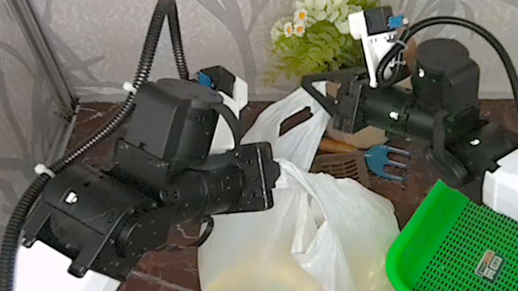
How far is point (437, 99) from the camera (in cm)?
63.4
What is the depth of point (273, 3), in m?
1.101
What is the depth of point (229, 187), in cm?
55.8
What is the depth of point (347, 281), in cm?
82.3
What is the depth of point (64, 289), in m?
0.409
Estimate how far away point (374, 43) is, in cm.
69.8
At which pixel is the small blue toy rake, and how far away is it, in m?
(373, 158), 1.113 m
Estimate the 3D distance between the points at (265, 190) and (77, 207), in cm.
18.6
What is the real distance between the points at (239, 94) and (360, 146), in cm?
54.9
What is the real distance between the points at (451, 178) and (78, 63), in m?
0.870
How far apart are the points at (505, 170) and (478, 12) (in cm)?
60.7
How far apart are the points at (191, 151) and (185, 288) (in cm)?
53.7
